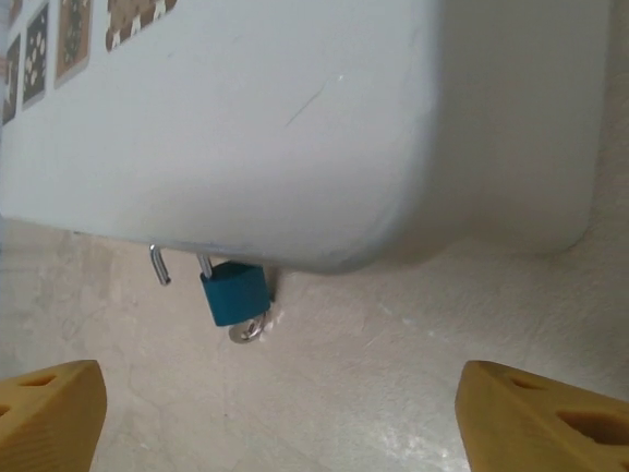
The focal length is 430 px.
Compared with the fingertips, the white box seen at <259, 98> sits off to the side by 0.3 centimetres to the left.
For pointing at the white box seen at <259, 98>, the required shift in the wrist image is up.
